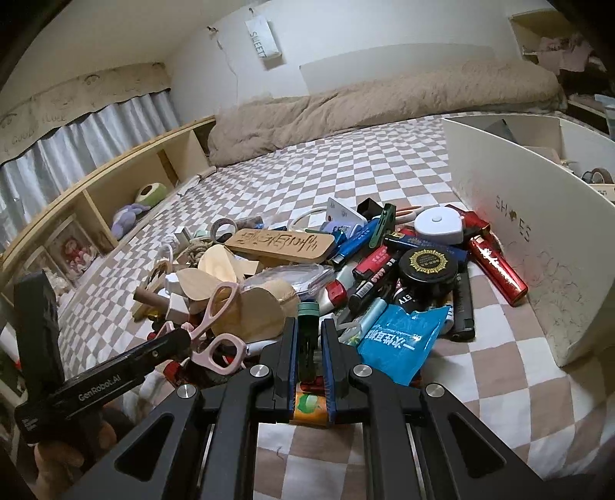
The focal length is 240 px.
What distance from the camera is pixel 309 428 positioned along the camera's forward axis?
0.131 metres

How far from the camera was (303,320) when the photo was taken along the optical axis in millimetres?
115

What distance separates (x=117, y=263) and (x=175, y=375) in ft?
1.898

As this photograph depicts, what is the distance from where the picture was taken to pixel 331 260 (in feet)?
0.766

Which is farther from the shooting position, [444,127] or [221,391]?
[444,127]

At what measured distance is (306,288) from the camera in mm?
184

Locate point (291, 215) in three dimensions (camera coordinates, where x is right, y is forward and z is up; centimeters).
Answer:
(-3.3, 41.2, 8.7)

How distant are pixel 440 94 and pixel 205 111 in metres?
1.351

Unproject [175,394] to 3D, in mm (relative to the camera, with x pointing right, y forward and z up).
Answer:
(-45, 61, -43)

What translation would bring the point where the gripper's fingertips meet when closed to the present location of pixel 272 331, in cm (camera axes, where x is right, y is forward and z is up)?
(-2.7, 2.9, -1.0)

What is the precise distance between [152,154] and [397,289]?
1.375 metres

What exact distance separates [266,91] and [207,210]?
36.65 inches

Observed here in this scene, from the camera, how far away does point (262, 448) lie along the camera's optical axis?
126 millimetres

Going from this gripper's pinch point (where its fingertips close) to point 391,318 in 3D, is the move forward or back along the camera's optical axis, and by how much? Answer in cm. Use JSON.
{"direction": "forward", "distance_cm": 2.9}

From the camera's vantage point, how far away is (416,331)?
0.125 metres

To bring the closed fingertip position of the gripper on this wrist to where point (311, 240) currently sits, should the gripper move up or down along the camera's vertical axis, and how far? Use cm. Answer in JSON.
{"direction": "up", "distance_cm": 6.2}

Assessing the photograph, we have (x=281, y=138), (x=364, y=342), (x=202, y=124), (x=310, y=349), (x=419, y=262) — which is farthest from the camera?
(x=202, y=124)

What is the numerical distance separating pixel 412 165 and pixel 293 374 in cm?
47.0

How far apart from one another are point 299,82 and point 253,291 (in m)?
1.340

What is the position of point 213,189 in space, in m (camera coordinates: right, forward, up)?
(-0.357, 0.794, 0.279)

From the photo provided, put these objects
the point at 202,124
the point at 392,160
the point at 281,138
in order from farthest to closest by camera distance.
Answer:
1. the point at 202,124
2. the point at 281,138
3. the point at 392,160

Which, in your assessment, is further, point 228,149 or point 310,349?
point 228,149

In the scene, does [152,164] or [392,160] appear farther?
[152,164]

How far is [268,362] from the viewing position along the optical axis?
0.280ft

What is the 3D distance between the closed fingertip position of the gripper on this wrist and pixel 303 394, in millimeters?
55

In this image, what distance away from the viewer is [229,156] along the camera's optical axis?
1.029 meters

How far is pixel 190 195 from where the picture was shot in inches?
32.88
